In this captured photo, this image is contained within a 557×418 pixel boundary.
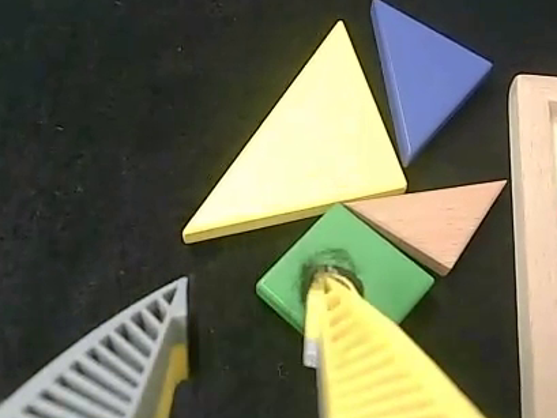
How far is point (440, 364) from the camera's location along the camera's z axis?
0.17 m

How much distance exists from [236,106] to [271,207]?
0.04m

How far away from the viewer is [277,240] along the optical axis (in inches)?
7.20

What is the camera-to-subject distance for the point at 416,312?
6.95 inches

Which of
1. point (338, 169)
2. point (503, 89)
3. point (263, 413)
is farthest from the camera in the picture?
point (503, 89)

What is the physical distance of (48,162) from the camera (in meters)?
0.19

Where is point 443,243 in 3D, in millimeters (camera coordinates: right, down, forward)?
(46, 9, 179)

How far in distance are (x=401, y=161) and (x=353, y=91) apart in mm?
27

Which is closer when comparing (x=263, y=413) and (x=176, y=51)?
(x=263, y=413)

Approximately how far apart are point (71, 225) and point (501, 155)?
0.14 m

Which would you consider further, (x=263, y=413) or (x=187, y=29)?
(x=187, y=29)

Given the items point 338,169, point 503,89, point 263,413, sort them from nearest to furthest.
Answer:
1. point 263,413
2. point 338,169
3. point 503,89

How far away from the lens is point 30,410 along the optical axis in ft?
0.30

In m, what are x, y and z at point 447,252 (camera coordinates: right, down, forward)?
(0.047, 0.012, 0.178)

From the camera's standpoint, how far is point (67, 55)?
0.21 meters

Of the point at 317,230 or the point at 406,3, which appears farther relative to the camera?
the point at 406,3

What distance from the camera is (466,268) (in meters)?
0.18

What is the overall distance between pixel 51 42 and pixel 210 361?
0.417 feet

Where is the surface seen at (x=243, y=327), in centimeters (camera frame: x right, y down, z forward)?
(-1.0, 3.3, 17.3)

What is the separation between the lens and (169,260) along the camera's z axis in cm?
18.0

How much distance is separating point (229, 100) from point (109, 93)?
0.04 meters

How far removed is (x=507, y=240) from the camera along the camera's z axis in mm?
187

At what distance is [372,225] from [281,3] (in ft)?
0.31
